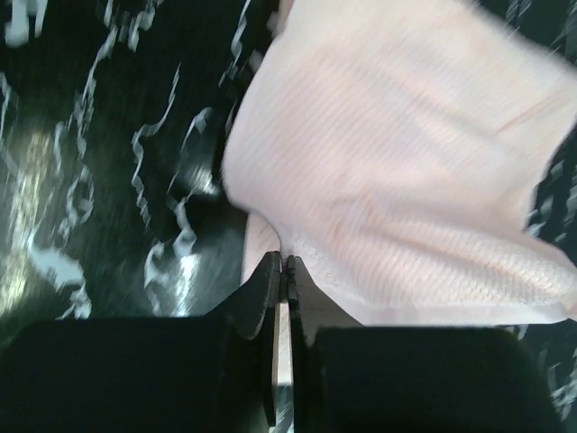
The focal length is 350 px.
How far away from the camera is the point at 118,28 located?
0.16m

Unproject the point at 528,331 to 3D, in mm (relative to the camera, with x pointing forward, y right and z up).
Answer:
(351, 241, -113)

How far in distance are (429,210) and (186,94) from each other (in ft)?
0.56

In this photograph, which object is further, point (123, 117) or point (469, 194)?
point (469, 194)

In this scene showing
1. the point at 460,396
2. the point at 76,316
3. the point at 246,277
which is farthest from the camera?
the point at 246,277

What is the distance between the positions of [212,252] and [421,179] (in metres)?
0.15

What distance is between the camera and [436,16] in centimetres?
22.5

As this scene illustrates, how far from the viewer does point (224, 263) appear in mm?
208

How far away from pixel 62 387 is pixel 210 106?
174mm

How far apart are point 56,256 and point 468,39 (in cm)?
28.5

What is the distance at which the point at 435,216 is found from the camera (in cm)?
24.0

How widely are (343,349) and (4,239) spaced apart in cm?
18.9

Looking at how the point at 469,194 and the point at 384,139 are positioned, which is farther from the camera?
the point at 469,194

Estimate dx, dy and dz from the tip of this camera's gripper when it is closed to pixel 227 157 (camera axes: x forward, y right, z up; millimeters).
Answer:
(46, -33, 54)

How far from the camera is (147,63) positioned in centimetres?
17.0

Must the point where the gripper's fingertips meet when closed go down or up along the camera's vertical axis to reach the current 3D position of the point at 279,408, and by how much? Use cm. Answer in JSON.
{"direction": "down", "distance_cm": 11.4}

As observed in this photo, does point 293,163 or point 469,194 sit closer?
point 293,163

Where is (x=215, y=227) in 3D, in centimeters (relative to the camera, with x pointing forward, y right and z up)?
(20.1, -4.2, -0.5)

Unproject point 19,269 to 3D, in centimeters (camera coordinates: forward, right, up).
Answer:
(16.8, -13.0, -2.4)

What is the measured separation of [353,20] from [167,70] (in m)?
0.11

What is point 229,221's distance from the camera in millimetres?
204

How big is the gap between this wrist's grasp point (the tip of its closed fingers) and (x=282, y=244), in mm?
60

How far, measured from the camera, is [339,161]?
217 mm

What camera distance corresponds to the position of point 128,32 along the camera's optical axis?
6.48 inches

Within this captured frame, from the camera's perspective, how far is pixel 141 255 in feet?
0.62

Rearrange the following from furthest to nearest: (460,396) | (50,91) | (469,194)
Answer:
(469,194)
(50,91)
(460,396)

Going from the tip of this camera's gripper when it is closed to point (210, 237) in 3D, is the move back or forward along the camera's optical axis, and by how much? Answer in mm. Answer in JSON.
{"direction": "forward", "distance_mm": 52}
